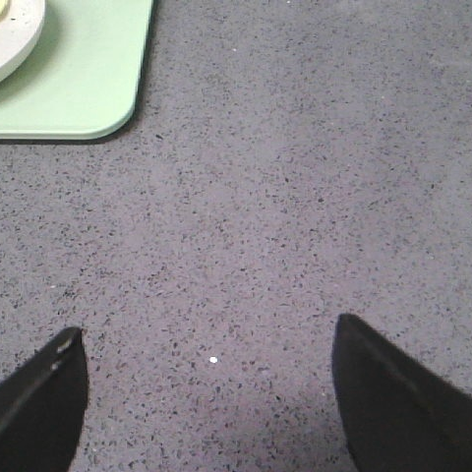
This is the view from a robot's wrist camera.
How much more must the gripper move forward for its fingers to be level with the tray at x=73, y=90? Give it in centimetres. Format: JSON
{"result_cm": 29.6}

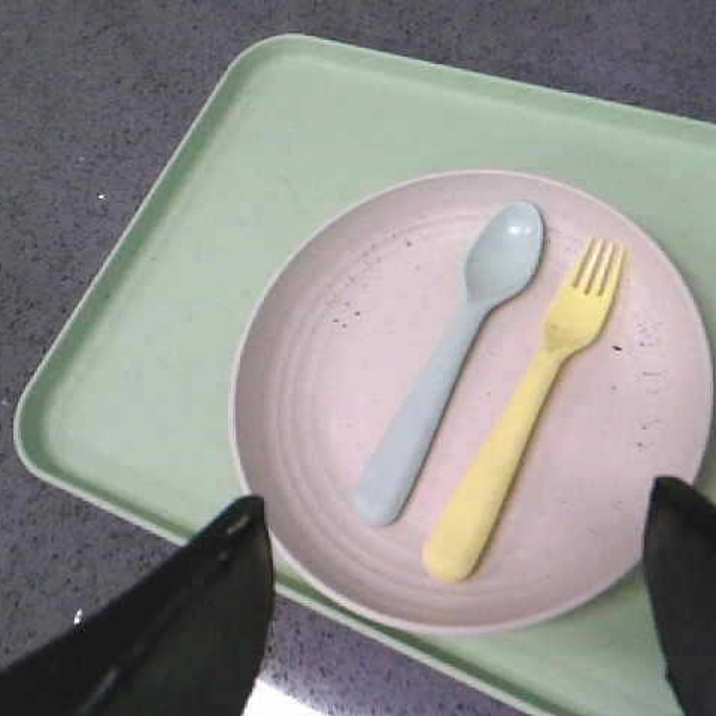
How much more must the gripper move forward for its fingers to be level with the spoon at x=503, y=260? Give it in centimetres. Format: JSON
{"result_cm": 24.3}

